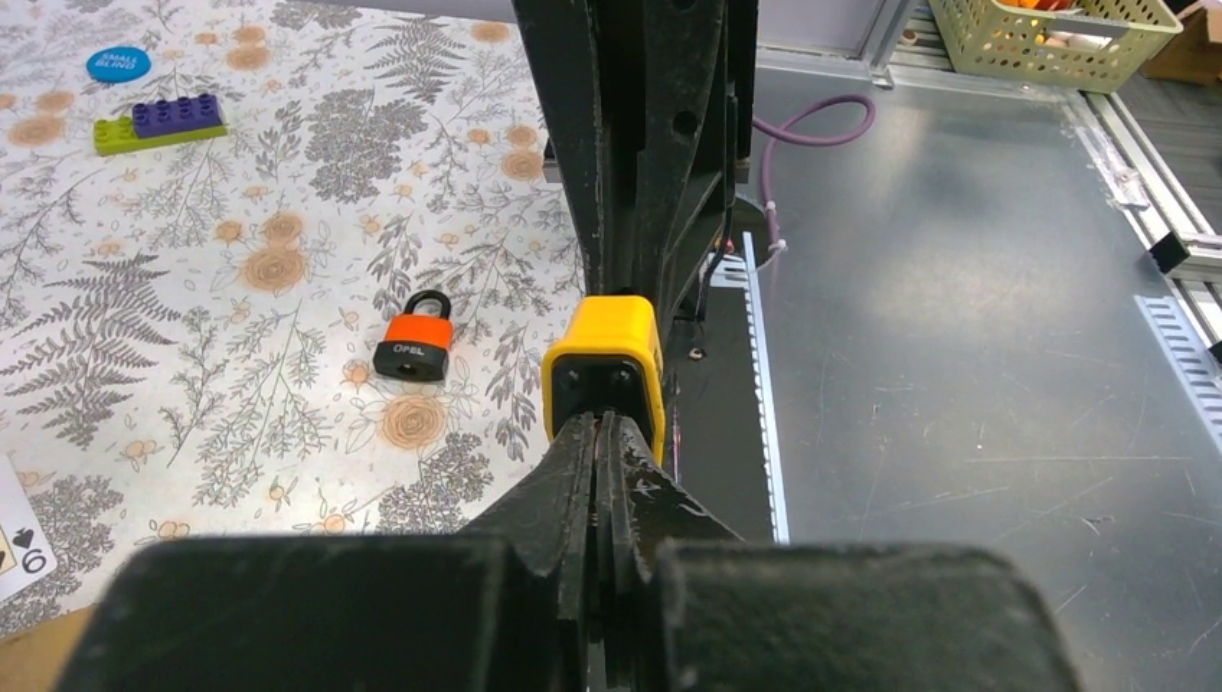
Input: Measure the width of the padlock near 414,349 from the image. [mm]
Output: 42 millimeters
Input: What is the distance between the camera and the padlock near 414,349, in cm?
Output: 40.3 centimeters
